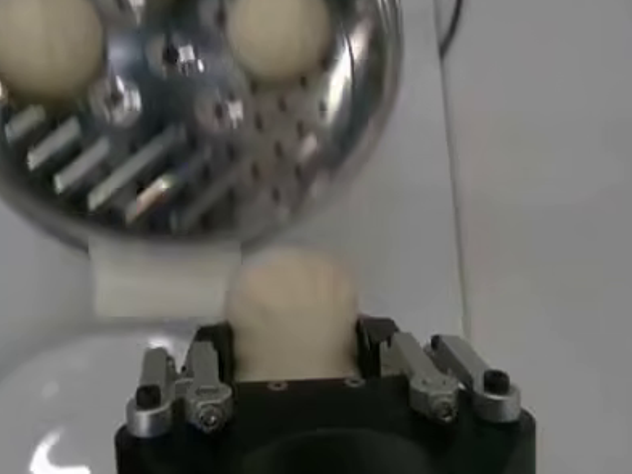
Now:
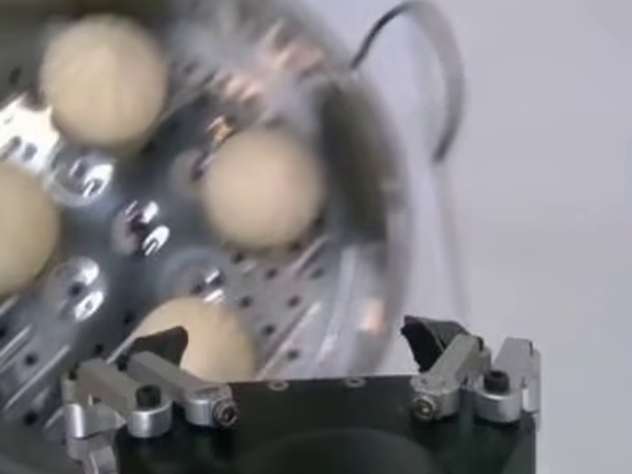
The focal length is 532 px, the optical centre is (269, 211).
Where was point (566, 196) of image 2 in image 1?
[563, 98]
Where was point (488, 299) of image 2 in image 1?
[480, 183]
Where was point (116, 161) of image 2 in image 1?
out of view
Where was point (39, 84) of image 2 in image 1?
out of view
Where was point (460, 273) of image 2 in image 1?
[456, 158]
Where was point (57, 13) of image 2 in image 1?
out of view
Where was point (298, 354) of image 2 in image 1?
[302, 171]
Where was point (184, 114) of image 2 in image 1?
out of view
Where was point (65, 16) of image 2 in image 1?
out of view
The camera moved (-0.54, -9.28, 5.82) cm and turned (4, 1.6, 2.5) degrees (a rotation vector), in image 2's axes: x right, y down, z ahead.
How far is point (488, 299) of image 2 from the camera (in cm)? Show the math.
Match in image 1: (480, 183)
Lens distortion: small
Without the rotation = (480, 183) rotated by (-4, -1.6, -2.5) degrees = (462, 212)
Parallax in y = 212 - 299 = -87 px
Pixels from centre = 212 - 211 = 1 px
Depth = (focal length × move down - pixels from centre × move ahead) / parallax = (532 × (-9.28) - 1 × 5.82) / (-87) = (-4936.96 - 5.82) / (-87) = -4942.78 / (-87) = 56.8 cm
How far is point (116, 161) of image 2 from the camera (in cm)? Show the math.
Match in image 1: out of view, so can't triangulate
Estimated depth ≈ 33.6 cm
